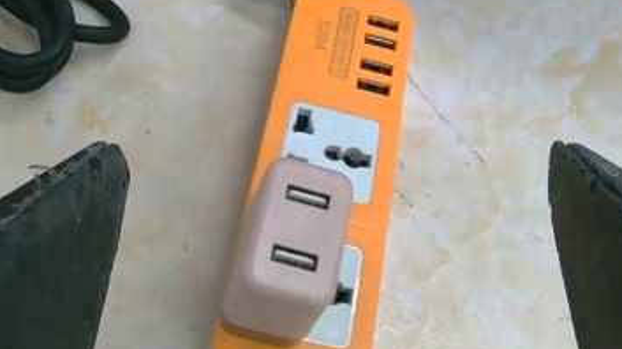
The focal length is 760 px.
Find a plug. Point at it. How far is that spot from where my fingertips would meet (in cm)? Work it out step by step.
Where the fingertips would meet: pixel (334, 162), depth ≈ 14.9 cm
Plug: pixel (282, 284), depth ≈ 19.6 cm
Forward = object depth − fingertip depth = 19.6 − 14.9 = 4.7 cm
Right of the fingertips ≈ -1.3 cm
Down from the fingertips ≈ 3.8 cm
Distance = √(forward² + right² + down²) = √(4.7² + (-1.3)² + 3.8²) = 6.2 cm
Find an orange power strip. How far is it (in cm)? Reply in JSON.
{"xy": [335, 117], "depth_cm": 27.9}
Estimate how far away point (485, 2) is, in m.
0.37
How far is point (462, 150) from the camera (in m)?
0.32
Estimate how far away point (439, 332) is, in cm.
27.6
